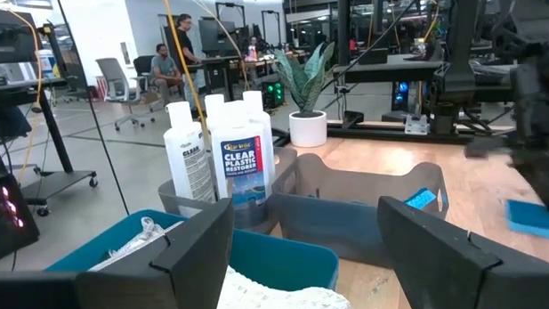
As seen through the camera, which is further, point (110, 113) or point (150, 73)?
point (110, 113)

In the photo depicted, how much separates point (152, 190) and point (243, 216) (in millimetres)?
2359

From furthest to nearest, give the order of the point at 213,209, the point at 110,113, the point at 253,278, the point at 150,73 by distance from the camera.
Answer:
1. the point at 110,113
2. the point at 150,73
3. the point at 253,278
4. the point at 213,209

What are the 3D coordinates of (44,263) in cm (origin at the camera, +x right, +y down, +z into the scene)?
(-136.5, 64.3, 169.6)

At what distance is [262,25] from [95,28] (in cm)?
285.4

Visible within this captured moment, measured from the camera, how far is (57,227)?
2.05 m

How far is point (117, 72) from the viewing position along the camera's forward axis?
14.018ft

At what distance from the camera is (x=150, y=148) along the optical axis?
11.710 feet

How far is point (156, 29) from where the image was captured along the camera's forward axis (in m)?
5.58

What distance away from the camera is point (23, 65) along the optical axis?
2132mm

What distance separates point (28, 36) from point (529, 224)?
115.43 inches

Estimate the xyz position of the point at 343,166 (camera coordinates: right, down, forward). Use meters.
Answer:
(0.142, 0.026, 0.590)

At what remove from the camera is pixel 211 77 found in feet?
14.81

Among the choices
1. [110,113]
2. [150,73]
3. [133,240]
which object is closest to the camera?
[133,240]

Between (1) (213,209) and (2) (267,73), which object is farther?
(2) (267,73)

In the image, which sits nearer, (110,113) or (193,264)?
(193,264)

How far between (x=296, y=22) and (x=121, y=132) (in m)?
3.36

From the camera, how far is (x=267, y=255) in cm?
28.6

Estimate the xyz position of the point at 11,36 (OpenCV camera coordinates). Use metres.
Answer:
(-1.870, -0.840, 2.053)

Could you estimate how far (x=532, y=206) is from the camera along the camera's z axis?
1.259 feet

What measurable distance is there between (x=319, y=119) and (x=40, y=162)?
3494mm

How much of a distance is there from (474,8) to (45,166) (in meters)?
3.70

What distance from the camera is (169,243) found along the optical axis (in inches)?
2.72
